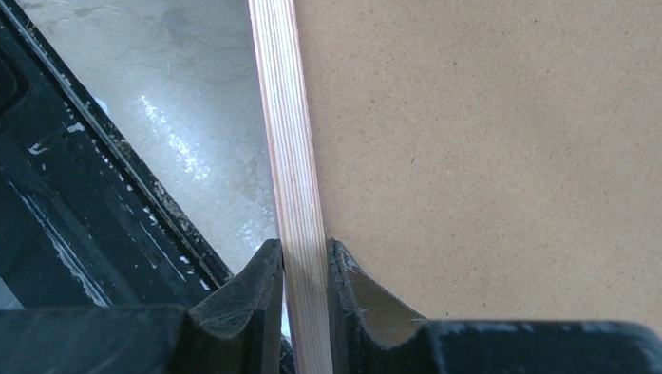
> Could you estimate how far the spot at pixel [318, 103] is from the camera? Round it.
approx. 0.17 m
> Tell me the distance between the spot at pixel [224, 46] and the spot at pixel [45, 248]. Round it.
approx. 0.18 m
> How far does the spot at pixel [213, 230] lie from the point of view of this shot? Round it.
approx. 0.25 m
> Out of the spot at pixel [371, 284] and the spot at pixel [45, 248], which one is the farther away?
the spot at pixel [45, 248]
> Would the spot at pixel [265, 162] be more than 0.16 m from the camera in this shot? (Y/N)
Y
